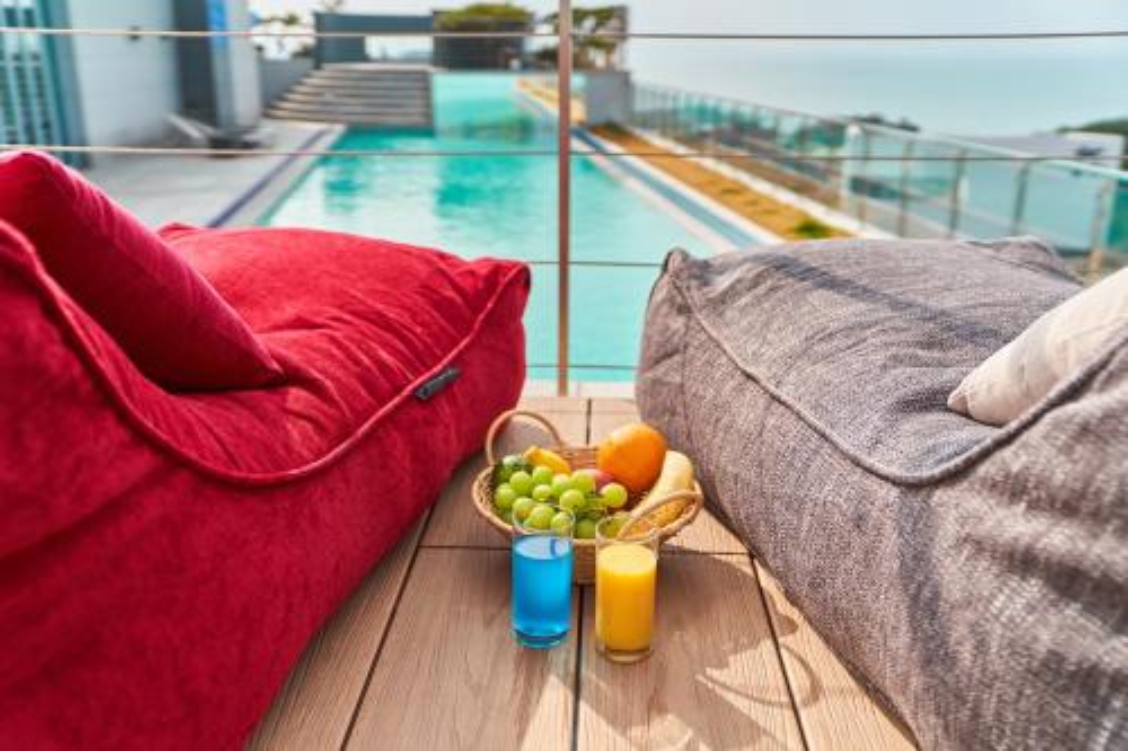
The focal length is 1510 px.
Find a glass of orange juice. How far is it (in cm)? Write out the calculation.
Pixel: (626, 589)
Endpoints: (623, 661), (632, 524)
Span in pixels = sqrt((632 - 623)^2 + (661 - 524)^2) = 137 px
Actual span: about 13.3 cm
Depth = focal length * actual span / span in pixels = 1510 * 13.3 / 137 = 146.6 cm
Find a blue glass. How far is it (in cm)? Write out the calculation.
Pixel: (540, 589)
Endpoints: (540, 648), (542, 535)
Span in pixels = sqrt((542 - 540)^2 + (648 - 535)^2) = 113 px
Actual span: about 10.9 cm
Depth = focal length * actual span / span in pixels = 1510 * 10.9 / 113 = 145.7 cm
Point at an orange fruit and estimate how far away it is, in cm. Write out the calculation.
Pixel: (632, 456)
Endpoints: (607, 436), (657, 476)
Span in pixels = sqrt((657 - 607)^2 + (476 - 436)^2) = 64 px
Actual span: about 7.1 cm
Depth = focal length * actual span / span in pixels = 1510 * 7.1 / 64 = 167.5 cm
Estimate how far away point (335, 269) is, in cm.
180.5
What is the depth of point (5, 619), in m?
1.119
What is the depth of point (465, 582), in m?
1.618
